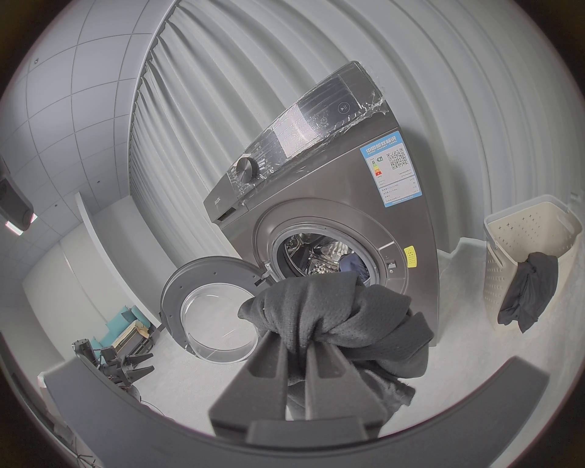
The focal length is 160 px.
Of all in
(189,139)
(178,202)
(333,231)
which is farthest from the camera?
(178,202)

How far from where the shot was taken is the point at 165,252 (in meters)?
3.267

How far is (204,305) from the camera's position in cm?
46.5

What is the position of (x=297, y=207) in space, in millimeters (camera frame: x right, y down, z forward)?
(10, -60, 353)

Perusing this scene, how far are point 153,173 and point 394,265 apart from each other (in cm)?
264.0

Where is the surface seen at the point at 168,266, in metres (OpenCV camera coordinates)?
(-3.057, 0.803, 3.235)

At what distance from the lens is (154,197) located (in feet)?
6.503

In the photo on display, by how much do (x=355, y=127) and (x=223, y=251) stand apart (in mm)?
1729

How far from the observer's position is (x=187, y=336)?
0.452 meters

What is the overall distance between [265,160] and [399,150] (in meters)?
0.246

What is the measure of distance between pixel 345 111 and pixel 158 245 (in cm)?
450.7

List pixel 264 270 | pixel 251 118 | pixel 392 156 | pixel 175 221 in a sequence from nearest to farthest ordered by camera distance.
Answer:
pixel 392 156 < pixel 264 270 < pixel 251 118 < pixel 175 221

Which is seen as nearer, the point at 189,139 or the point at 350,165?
the point at 350,165

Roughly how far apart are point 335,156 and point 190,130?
133.9 centimetres

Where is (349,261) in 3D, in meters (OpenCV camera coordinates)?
(0.214, 0.105, 0.576)

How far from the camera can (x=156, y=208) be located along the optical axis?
2139 millimetres

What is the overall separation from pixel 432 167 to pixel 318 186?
63.3 cm

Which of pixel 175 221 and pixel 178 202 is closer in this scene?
pixel 178 202

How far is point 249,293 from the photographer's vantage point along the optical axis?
0.512 meters

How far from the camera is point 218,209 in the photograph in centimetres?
47.1

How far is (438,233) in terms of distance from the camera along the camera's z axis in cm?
62.2

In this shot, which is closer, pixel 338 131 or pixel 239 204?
pixel 338 131

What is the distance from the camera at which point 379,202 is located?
25.2cm
